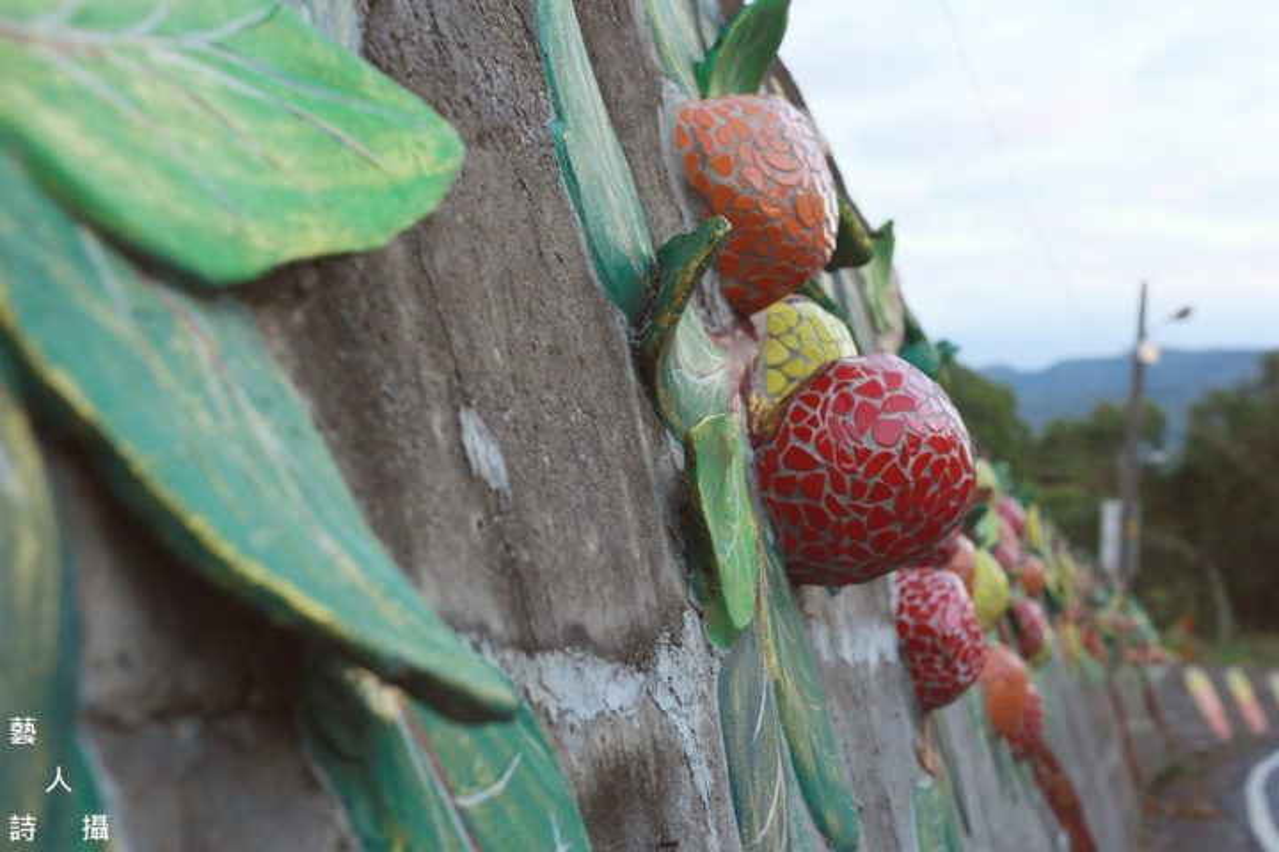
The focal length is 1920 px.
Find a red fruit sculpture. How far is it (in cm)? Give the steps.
Pixel: (865, 471)
Endpoints: (810, 583), (915, 370)
Apparent span = √((915 − 810)² + (583 − 370)²) = 237 px
Real span ≈ 33.2 cm
Distance = focal length × real span / apparent span = 1920 × 33.2 / 237 = 269.0 cm
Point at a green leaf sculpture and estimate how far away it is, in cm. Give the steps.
Pixel: (722, 526)
Endpoints: (713, 418), (730, 646)
Apparent span = √((730 − 713)² + (646 − 418)²) = 229 px
Real span ≈ 28.3 cm
Distance = focal length × real span / apparent span = 1920 × 28.3 / 229 = 237.3 cm
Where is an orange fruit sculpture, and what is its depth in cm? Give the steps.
Pixel: (761, 192)
Endpoints: (732, 96), (791, 291)
Apparent span = √((791 − 732)² + (291 − 96)²) = 204 px
Real span ≈ 28.6 cm
Distance = focal length × real span / apparent span = 1920 × 28.6 / 204 = 269.2 cm
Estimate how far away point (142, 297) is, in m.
1.61
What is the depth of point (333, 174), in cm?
174.9
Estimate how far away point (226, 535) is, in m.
1.58
